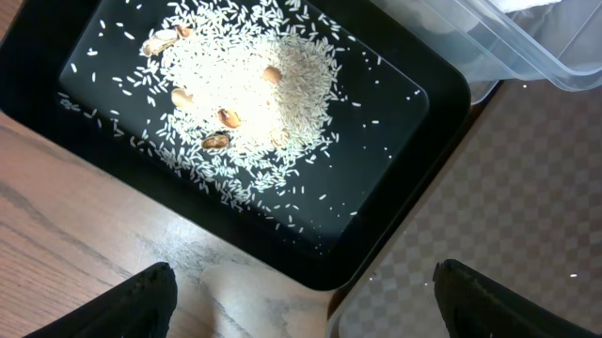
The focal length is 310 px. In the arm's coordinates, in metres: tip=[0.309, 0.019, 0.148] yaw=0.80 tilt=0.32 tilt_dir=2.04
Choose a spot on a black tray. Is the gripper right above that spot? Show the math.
Black tray: pixel (49, 26)
Where the gripper would land: (280, 182)
Offset right in the picture: about -0.149 m
Offset up in the picture: about 0.106 m
Picture right, in the arm's axes = (cos(yaw), sin(yaw)) = (cos(0.80), sin(0.80)) = (0.697, 0.717)
Picture up, in the arm's axes = (-sin(yaw), cos(yaw)) = (-0.717, 0.697)
Move = offset right * picture right + offset up * picture up = -0.149 * (0.697, 0.717) + 0.106 * (-0.717, 0.697) = (-0.180, -0.033) m
Target = tip + move = (0.309, 0.019) + (-0.180, -0.033) = (0.129, -0.014) m
Length of the move = sqrt((-0.180)^2 + (-0.033)^2) = 0.183 m
Lined up (within 0.02 m)? 0.183 >= 0.02, so no
